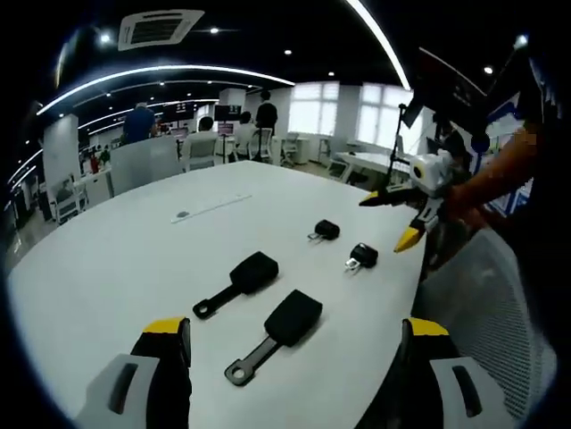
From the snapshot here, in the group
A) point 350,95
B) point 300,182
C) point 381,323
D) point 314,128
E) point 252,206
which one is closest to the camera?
point 381,323

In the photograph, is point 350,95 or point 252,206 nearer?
point 252,206

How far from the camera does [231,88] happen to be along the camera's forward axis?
456.3 centimetres

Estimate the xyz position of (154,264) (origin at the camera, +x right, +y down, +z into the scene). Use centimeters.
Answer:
(-28.0, 7.2, 30.2)

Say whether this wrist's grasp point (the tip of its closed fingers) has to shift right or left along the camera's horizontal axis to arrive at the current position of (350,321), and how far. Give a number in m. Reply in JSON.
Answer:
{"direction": "right", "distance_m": 0.079}

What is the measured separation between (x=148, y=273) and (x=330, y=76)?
5713 mm

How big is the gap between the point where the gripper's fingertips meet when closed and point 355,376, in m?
0.15

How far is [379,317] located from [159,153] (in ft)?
4.04

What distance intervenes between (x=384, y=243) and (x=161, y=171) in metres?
1.15

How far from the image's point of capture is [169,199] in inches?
22.99

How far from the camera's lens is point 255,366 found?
0.18 metres

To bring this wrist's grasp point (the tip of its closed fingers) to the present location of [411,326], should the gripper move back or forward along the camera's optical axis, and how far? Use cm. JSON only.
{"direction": "back", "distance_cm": 3.8}

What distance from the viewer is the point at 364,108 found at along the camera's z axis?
12.323 ft

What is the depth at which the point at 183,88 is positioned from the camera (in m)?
3.99

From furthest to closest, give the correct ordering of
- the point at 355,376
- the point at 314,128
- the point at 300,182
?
the point at 314,128
the point at 300,182
the point at 355,376

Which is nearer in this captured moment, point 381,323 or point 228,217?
point 381,323

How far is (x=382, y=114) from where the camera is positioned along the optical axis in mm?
3567

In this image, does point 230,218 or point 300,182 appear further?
point 300,182

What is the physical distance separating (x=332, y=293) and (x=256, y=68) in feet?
18.64

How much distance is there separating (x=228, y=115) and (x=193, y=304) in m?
3.46

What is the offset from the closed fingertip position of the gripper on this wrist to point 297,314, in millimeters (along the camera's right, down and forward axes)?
(2, 49, 107)

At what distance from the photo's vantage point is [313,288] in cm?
29.9

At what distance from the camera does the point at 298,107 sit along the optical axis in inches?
187.24

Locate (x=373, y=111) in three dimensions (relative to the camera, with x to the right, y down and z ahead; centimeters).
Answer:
(194.4, -287.2, 365.3)

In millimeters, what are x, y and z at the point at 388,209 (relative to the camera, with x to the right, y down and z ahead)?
(345, -71, 623)

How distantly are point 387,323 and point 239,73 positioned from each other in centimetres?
607.7

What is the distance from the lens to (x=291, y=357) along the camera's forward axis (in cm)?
19.5
